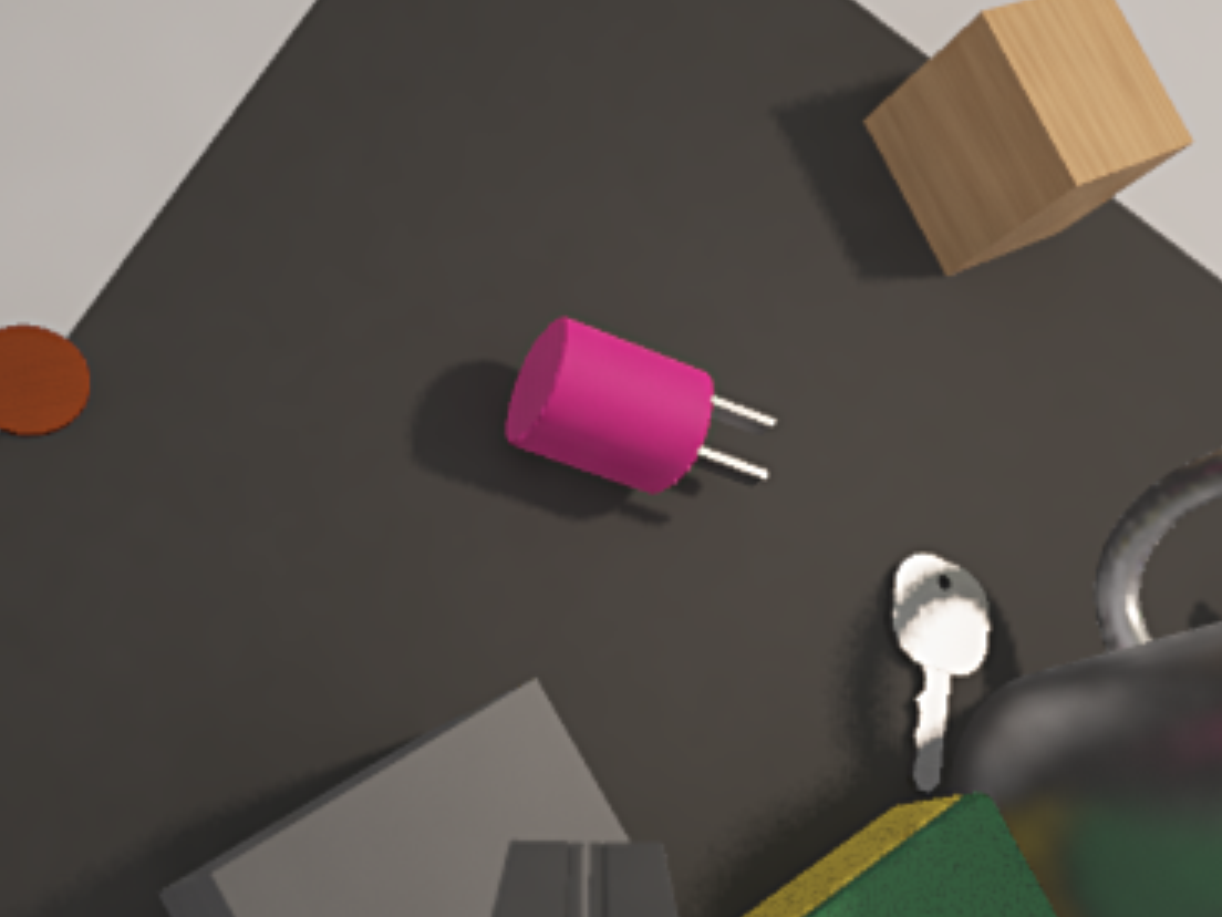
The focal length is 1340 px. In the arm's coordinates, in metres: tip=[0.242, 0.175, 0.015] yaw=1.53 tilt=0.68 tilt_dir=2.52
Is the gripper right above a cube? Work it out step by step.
Cube: pixel (393, 902)
Going straight down, the gripper lands at: (448, 902)
Gap right in the picture ≈ -0.008 m
Gap up in the picture ≈ 0.001 m
Picture right, in the arm's axes = (cos(yaw), sin(yaw)) = (cos(1.53), sin(1.53)) = (0.041, 0.999)
Picture up, in the arm's axes = (-sin(yaw), cos(yaw)) = (-0.999, 0.041)
Move = gap right × picture right + gap up × picture up = -0.008 × (0.041, 0.999) + 0.001 × (-0.999, 0.041) = (-0.001, -0.008) m
New position = tip + move = (0.242, 0.175) + (-0.001, -0.008) = (0.241, 0.167) m
Length of the move = √((-0.001)² + (-0.008)²) = 0.008 m
Lined up (within 0.02 m)? 0.008 < 0.02, so yes
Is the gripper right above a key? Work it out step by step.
Key: pixel (934, 646)
Going straight down, the gripper lands at: (448, 902)
Gap right in the picture ≈ 0.136 m
Gap up in the picture ≈ 0.067 m
Picture right, in the arm's axes = (cos(yaw), sin(yaw)) = (cos(1.53), sin(1.53)) = (0.041, 0.999)
Picture up, in the arm's axes = (-sin(yaw), cos(yaw)) = (-0.999, 0.041)
Move = gap right × picture right + gap up × picture up = 0.136 × (0.041, 0.999) + 0.067 × (-0.999, 0.041) = (-0.061, 0.139) m
New position = tip + move = (0.242, 0.175) + (-0.061, 0.139) = (0.181, 0.314) m
Length of the move = √((-0.061)² + 0.139²) = 0.152 m
Lined up (within 0.02 m)? 0.152 ≥ 0.02, so no
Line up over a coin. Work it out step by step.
Coin: pixel (28, 380)
Going straight down, the gripper lands at: (448, 902)
Gap right in the picture ≈ -0.069 m
Gap up in the picture ≈ 0.094 m
Picture right, in the arm's axes = (cos(yaw), sin(yaw)) = (cos(1.53), sin(1.53)) = (0.041, 0.999)
Picture up, in the arm's axes = (-sin(yaw), cos(yaw)) = (-0.999, 0.041)
Move = gap right × picture right + gap up × picture up = -0.069 × (0.041, 0.999) + 0.094 × (-0.999, 0.041) = (-0.097, -0.065) m
New position = tip + move = (0.242, 0.175) + (-0.097, -0.065) = (0.145, 0.110) m
Length of the move = √((-0.097)² + (-0.065)²) = 0.117 m
Lined up before moving (within 0.02 m)? 0.117 ≥ 0.02, so no
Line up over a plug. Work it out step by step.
Plug: pixel (622, 410)
Going straight down, the gripper lands at: (448, 902)
Gap right in the picture ≈ 0.042 m
Gap up in the picture ≈ 0.100 m
Picture right, in the arm's axes = (cos(yaw), sin(yaw)) = (cos(1.53), sin(1.53)) = (0.041, 0.999)
Picture up, in the arm's axes = (-sin(yaw), cos(yaw)) = (-0.999, 0.041)
Move = gap right × picture right + gap up × picture up = 0.042 × (0.041, 0.999) + 0.100 × (-0.999, 0.041) = (-0.098, 0.046) m
New position = tip + move = (0.242, 0.175) + (-0.098, 0.046) = (0.144, 0.221) m
Length of the move = √((-0.098)² + 0.046²) = 0.108 m
Lined up before moving (within 0.02 m)? 0.108 ≥ 0.02, so no
